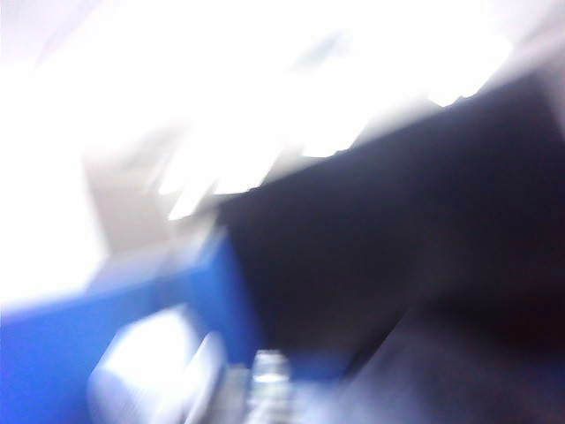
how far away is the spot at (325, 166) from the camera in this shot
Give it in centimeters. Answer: 60.3 cm
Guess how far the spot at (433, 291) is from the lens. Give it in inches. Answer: 21.4 in
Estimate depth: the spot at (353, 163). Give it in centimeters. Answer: 57.5 cm
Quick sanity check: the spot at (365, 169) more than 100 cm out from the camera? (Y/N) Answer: N
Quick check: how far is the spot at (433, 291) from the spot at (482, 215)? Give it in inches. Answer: 4.9 in
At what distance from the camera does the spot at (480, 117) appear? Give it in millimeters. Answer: 470 mm
